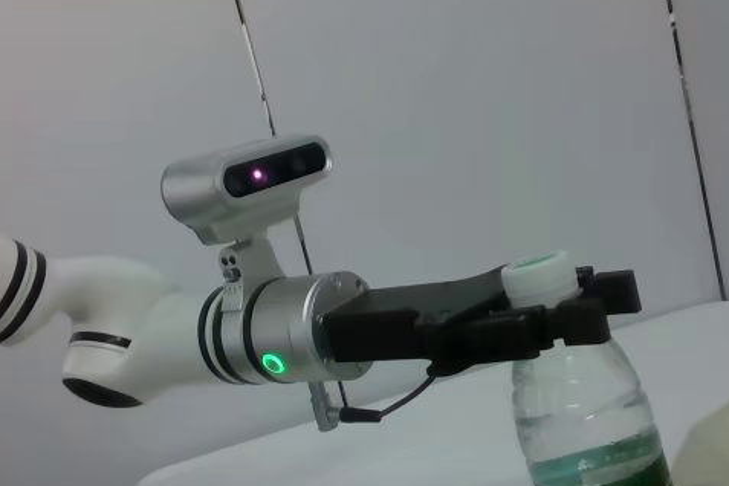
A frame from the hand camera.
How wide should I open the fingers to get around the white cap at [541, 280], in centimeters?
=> 2.2 centimeters.
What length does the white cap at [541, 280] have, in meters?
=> 0.032 meters.
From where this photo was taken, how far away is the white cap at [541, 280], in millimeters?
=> 406 millimeters.
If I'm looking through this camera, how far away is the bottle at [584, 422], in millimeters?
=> 403 millimeters.
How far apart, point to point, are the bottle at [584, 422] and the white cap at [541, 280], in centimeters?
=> 6.4 centimeters.
